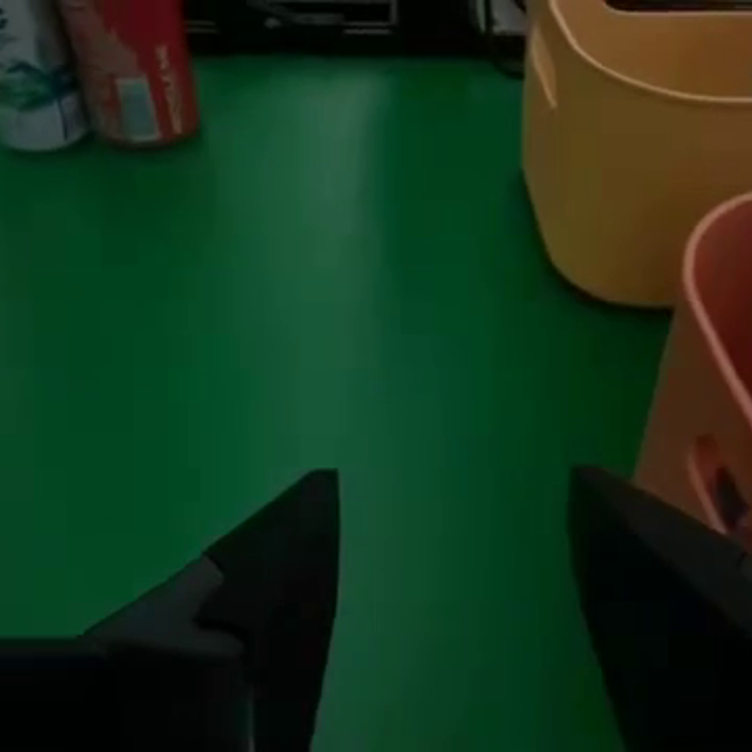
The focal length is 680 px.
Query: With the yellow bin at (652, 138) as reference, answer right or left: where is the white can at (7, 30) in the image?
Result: left
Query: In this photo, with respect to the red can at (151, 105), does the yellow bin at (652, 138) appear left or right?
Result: right
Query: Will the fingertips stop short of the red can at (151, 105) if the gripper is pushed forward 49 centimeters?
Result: nope
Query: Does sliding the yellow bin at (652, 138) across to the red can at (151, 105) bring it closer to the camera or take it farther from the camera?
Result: farther
